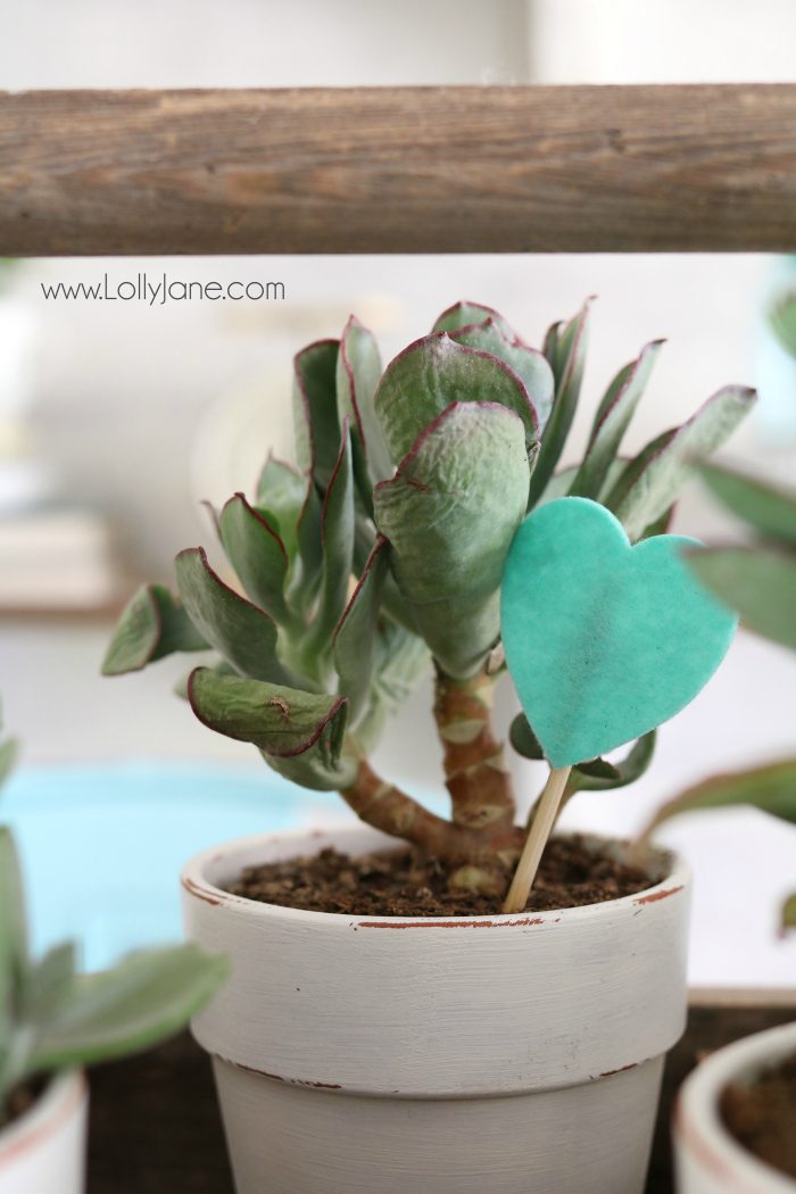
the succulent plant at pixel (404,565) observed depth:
39.1 cm
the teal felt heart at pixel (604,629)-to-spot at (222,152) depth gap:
5.7 cm
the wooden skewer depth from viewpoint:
40.2 cm
